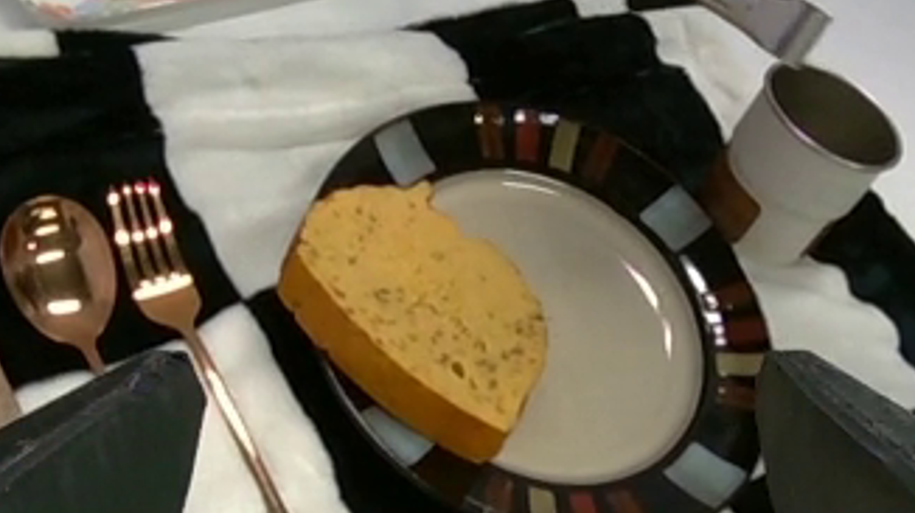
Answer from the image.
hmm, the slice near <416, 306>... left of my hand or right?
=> Left
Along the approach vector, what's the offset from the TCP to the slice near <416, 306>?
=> Roughly 6.7 in
